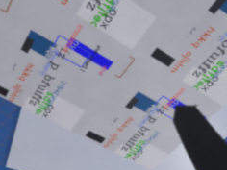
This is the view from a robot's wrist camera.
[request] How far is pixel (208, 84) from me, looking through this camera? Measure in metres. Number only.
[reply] 0.230
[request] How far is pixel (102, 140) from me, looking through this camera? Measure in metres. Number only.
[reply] 0.266
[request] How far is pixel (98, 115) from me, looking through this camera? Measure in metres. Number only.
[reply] 0.247
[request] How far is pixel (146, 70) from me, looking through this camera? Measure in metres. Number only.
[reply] 0.220
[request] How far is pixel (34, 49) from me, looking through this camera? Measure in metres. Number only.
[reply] 0.205
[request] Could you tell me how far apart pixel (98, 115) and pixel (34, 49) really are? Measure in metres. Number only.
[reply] 0.097
